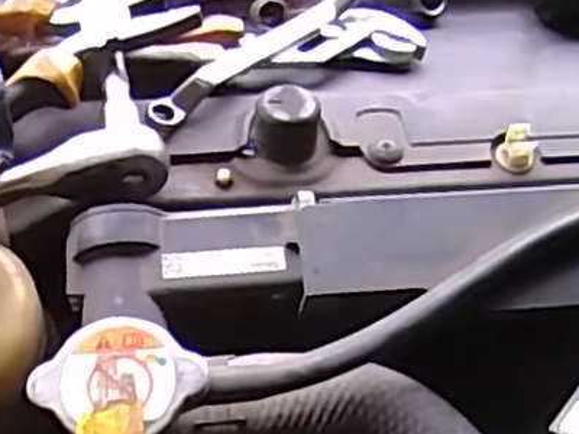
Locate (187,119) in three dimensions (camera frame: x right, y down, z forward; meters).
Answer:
(-0.048, -0.046, 0.422)

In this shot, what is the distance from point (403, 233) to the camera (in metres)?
0.37

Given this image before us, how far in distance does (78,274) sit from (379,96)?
172 mm

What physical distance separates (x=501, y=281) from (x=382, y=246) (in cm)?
4.9

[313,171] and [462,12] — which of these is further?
[462,12]

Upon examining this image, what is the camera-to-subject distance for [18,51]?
422mm

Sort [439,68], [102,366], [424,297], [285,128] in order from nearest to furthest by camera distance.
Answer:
[102,366]
[424,297]
[285,128]
[439,68]

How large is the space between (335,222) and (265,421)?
8.9cm

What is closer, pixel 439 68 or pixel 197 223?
pixel 197 223

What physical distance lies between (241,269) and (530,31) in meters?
0.25

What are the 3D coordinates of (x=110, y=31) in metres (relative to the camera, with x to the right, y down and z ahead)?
(-0.080, -0.083, 0.405)

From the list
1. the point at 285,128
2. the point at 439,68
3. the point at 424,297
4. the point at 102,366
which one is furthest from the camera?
the point at 439,68

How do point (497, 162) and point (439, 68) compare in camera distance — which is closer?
point (497, 162)

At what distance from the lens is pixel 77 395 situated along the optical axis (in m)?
0.29

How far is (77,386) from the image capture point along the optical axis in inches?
11.68

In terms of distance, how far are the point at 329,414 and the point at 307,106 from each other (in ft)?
0.46

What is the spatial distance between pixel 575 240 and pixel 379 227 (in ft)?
0.26

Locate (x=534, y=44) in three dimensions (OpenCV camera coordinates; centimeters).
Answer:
(13.7, -9.7, 50.5)

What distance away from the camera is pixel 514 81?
464 millimetres

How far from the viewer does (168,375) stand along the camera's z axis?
0.993ft

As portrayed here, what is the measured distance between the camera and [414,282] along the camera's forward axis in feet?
1.16

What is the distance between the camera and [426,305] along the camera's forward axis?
0.34 metres

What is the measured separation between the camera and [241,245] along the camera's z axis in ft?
1.22
